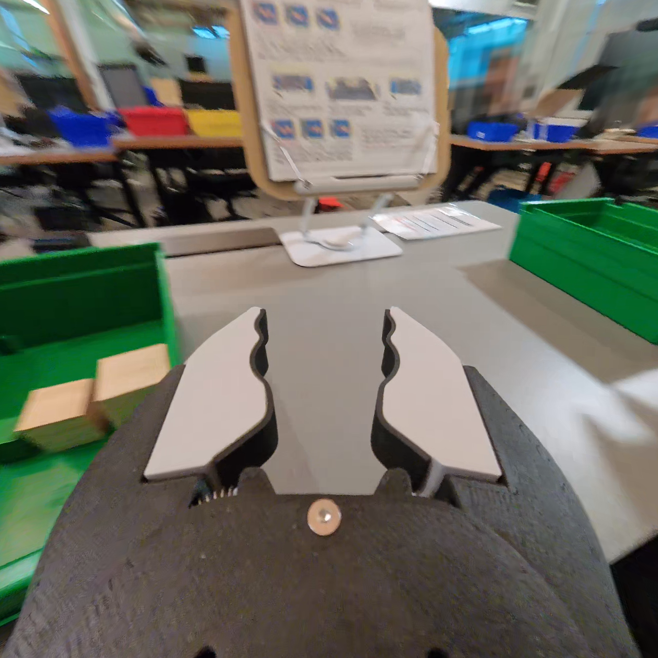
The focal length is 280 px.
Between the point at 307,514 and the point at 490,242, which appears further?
the point at 490,242

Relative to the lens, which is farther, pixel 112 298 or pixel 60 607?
pixel 112 298

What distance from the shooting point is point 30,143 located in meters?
1.355

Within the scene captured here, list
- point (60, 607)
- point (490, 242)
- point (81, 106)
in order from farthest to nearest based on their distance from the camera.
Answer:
1. point (81, 106)
2. point (490, 242)
3. point (60, 607)

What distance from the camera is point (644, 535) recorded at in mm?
197

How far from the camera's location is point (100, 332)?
0.349 m

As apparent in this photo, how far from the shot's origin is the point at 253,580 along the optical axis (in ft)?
0.140

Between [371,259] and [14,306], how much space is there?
1.649ft

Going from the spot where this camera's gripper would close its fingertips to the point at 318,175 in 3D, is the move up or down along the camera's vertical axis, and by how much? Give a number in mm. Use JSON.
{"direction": "up", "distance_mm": 220}

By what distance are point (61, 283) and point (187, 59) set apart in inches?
215.99

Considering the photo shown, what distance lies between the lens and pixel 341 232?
2.053ft

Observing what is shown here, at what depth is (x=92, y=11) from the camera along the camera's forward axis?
13.526 ft

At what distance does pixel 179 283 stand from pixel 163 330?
12.7 centimetres

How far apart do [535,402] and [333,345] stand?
224mm

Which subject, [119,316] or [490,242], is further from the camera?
[490,242]

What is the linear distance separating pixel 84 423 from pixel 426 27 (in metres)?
0.665

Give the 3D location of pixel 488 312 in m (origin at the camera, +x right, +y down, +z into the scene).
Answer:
(0.238, -0.025, 0.411)

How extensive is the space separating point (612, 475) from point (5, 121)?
105.16 inches

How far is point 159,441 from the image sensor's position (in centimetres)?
6.7

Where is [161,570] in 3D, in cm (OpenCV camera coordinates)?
(-2.7, 3.8, 4.4)

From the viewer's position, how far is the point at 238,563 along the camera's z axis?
0.044 metres

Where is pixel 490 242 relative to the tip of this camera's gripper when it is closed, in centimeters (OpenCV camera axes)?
(36.4, -18.5, 47.8)

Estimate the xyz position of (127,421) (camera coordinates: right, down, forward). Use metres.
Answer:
(-0.053, 0.024, 0.072)

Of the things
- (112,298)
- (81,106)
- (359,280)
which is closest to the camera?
(112,298)

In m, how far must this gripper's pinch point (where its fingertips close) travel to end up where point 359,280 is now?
0.344

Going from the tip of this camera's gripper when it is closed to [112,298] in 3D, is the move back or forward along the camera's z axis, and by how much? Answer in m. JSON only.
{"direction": "forward", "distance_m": 0.190}

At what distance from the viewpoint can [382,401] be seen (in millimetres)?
77
